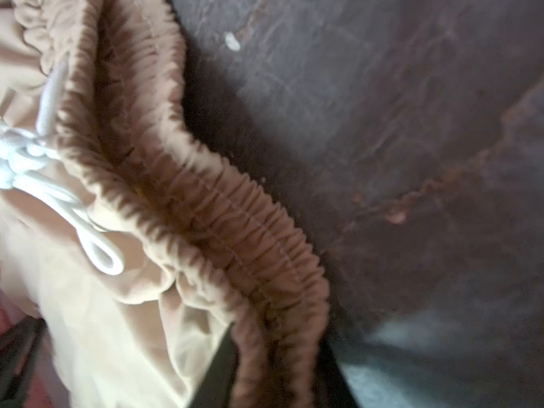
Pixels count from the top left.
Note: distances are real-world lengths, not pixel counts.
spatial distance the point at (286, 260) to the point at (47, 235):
6.2 inches
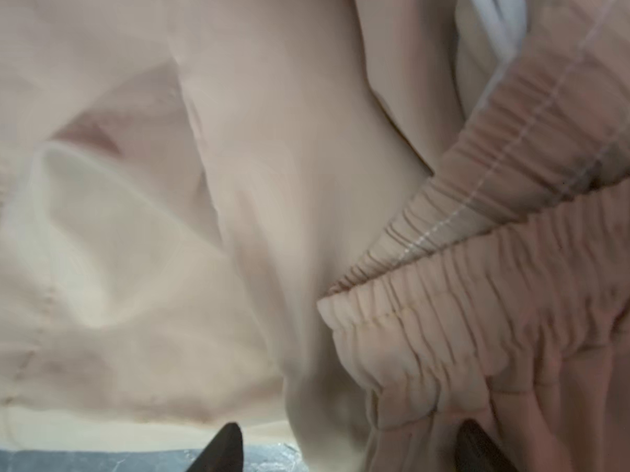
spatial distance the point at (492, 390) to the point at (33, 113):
7.1 inches
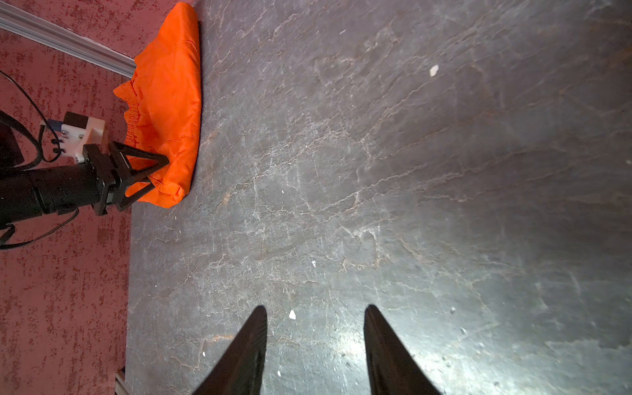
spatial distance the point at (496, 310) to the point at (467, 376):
1.8 inches
